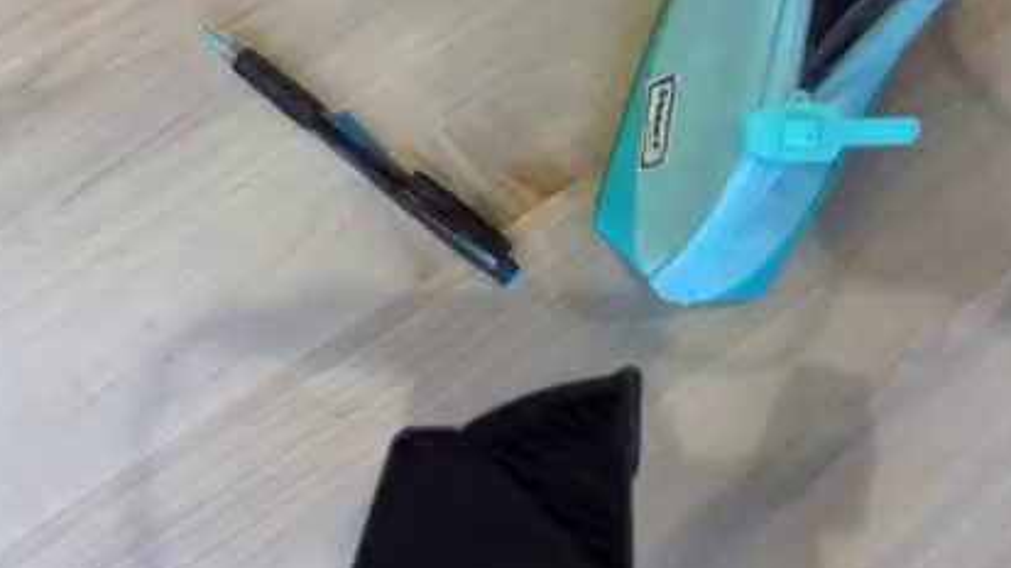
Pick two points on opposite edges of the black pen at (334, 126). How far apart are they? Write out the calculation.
Actual size ≈ 14.6 cm
Opposite edges: (212, 29), (520, 275)
Size in pixels = √((520 − 212)² + (275 − 29)²) = 394 px
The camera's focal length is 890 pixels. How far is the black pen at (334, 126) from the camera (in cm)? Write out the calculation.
Distance from the camera = focal length × actual size / size in pixels = 890 × 14.6 / 394 = 33.0 cm
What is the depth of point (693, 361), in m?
0.366
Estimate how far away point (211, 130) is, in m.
0.331
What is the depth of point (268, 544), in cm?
32.7
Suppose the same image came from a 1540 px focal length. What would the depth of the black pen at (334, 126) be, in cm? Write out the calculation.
Distance from the camera = focal length × actual size / size in pixels = 1540 × 14.6 / 394 = 57.1 cm
